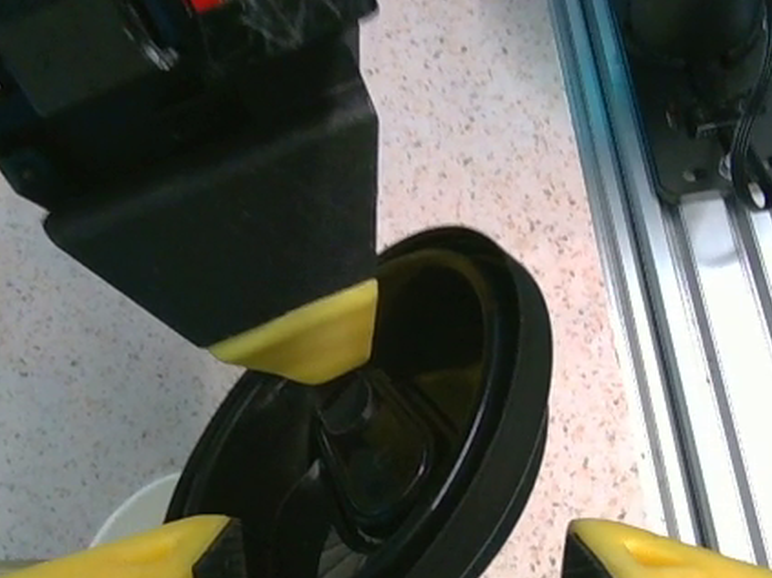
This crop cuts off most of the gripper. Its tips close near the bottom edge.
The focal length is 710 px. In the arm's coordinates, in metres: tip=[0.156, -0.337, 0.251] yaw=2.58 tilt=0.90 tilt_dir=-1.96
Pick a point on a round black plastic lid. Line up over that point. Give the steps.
Round black plastic lid: at (378, 485)
Spot straight below the gripper: (411, 558)
Offset right in the picture ≈ -0.013 m
Offset up in the picture ≈ 0.014 m
Picture right, in the arm's axes = (cos(yaw), sin(yaw)) = (cos(2.58), sin(2.58)) = (-0.846, 0.533)
Picture up, in the arm's axes = (-sin(yaw), cos(yaw)) = (-0.533, -0.846)
Move = offset right × picture right + offset up × picture up = -0.013 × (-0.846, 0.533) + 0.014 × (-0.533, -0.846) = (0.004, -0.019) m
Target = tip + move = (0.156, -0.337) + (0.004, -0.019) = (0.160, -0.356) m
Distance to move = √(0.004² + (-0.019)²) = 0.019 m
Lined up already (within 0.02 m)? 0.019 < 0.02, so yes
